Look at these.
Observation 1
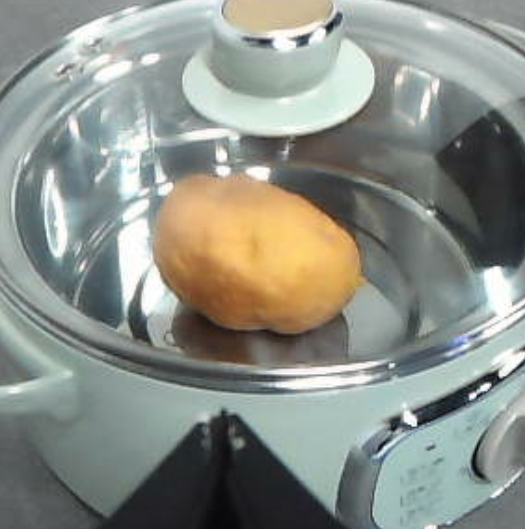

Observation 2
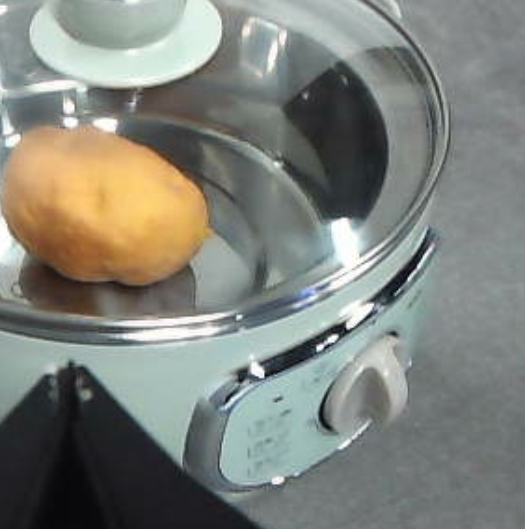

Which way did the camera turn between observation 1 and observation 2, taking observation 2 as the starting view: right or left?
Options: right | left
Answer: left
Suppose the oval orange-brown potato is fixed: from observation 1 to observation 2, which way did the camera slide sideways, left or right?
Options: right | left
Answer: right
